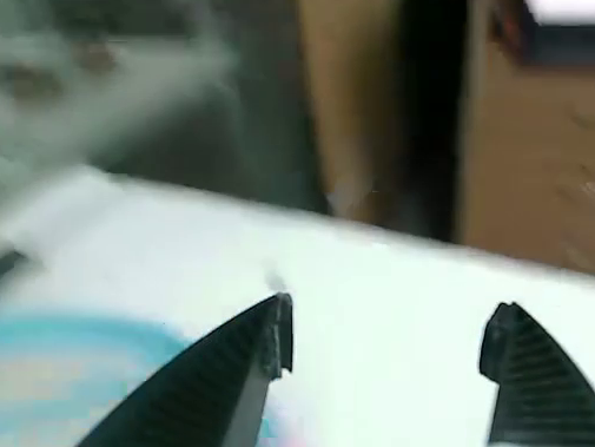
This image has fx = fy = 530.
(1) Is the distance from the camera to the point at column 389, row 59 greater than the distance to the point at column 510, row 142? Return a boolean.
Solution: True
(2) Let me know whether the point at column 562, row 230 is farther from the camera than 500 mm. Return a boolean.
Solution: True
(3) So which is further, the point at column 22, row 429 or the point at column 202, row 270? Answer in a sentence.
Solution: My answer is the point at column 202, row 270.
